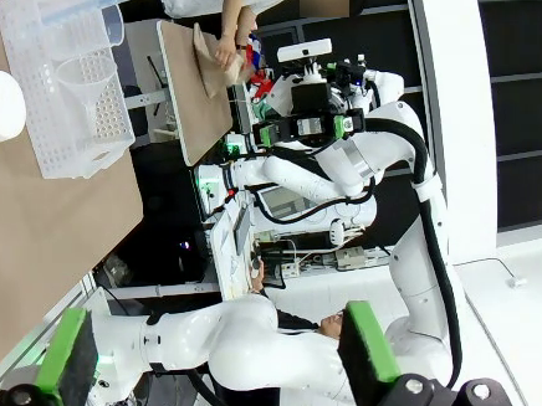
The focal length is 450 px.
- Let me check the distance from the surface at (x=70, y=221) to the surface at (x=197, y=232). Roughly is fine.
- about 225 cm
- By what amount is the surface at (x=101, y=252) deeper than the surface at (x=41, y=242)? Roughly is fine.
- about 17 cm
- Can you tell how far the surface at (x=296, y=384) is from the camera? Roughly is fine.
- about 75 cm
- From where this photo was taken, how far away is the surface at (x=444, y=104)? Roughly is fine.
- about 453 cm
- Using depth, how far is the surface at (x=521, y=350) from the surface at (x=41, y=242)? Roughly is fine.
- about 368 cm
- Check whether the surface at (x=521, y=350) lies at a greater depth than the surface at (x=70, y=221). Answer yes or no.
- yes
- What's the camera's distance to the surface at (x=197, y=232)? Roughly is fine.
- about 288 cm
